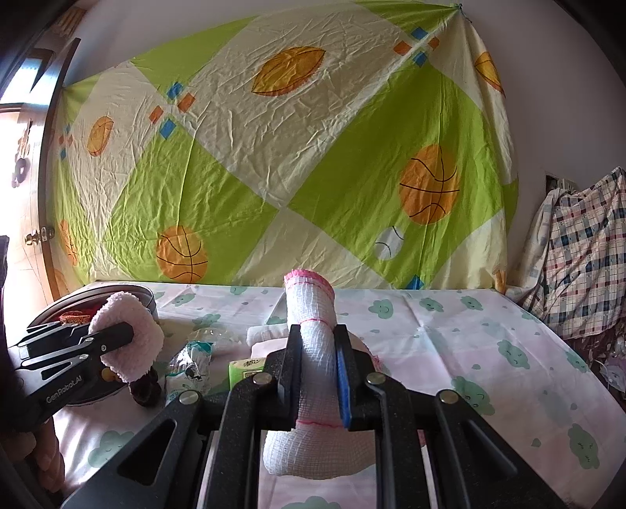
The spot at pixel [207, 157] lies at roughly forty-one centimetres from the camera.
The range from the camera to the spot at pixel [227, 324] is thirty-six centimetres.
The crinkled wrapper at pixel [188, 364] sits twenty-one centimetres from the camera.
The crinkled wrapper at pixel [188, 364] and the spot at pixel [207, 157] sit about thirty-nine centimetres from each other.
